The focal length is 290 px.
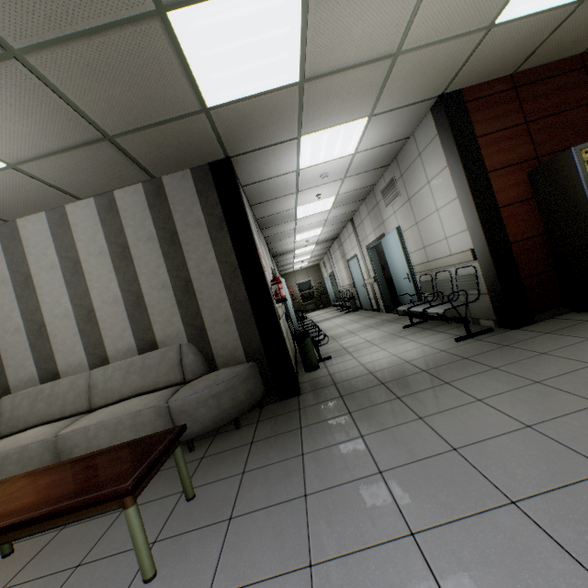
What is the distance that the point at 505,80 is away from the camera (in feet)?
13.1

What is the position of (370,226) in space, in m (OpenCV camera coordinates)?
(2.16, -1.91, 8.30)

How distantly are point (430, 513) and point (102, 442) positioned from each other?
3097 mm

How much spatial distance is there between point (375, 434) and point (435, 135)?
4.23 meters

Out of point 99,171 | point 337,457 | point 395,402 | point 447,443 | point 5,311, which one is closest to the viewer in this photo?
point 447,443

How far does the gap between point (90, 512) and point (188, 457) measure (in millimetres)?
1452

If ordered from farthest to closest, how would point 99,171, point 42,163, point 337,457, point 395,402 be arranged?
1. point 99,171
2. point 42,163
3. point 395,402
4. point 337,457

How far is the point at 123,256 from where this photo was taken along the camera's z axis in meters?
3.91

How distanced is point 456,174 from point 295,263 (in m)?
13.5

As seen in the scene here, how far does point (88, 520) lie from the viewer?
2354 mm

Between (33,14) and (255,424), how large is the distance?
12.0 feet

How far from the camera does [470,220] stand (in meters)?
4.08

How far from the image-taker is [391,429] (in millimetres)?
2350

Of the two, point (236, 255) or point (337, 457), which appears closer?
point (337, 457)

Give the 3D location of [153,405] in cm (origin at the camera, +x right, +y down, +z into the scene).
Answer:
(-146, 116, 306)

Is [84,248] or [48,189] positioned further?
[84,248]

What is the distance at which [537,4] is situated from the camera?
2863mm

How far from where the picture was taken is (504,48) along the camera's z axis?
338cm

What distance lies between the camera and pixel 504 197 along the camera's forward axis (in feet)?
13.0

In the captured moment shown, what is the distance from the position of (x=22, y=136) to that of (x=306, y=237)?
872cm

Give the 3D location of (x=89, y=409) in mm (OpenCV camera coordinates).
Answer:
(-2523, 1423, 3629)

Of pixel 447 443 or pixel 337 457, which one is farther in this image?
pixel 337 457

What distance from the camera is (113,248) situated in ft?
12.8
